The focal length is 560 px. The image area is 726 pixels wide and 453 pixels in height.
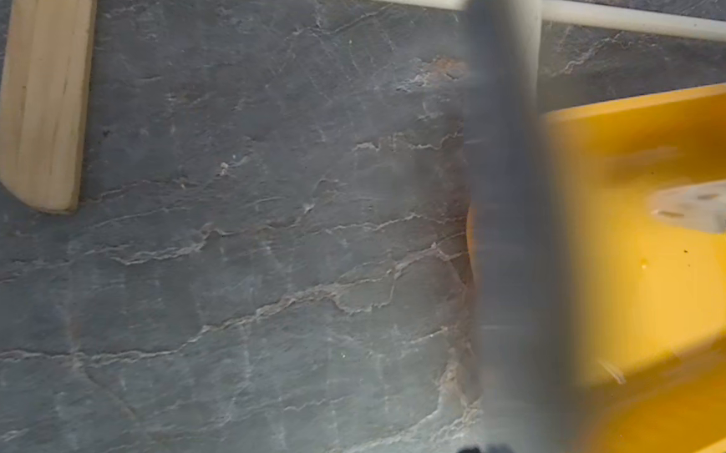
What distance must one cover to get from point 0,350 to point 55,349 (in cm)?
1.9

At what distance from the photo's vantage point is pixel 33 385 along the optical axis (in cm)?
27.3

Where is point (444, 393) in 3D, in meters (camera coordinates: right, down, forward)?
(0.045, 0.079, 0.296)

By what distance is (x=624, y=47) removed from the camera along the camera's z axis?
344 millimetres

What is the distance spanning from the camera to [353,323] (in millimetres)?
294

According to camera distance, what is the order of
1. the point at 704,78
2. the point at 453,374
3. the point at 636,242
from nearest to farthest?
the point at 453,374 → the point at 636,242 → the point at 704,78

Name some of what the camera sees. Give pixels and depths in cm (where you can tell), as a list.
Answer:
- postcard (506, 103)
- blurred white peg (719, 204): 20.4 cm

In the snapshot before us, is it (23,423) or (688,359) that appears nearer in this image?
(23,423)

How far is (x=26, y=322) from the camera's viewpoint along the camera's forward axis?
0.28 meters

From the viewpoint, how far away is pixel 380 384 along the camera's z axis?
292 millimetres

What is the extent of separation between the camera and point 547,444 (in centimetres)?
8.8

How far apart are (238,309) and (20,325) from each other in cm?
8.4

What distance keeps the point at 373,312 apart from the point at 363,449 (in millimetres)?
60

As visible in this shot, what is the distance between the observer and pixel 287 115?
0.996ft

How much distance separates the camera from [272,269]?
0.959ft

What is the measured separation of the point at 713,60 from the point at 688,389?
217mm

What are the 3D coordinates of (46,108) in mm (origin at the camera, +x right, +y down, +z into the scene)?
(-134, -51, 277)

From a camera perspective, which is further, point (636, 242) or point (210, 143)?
point (636, 242)
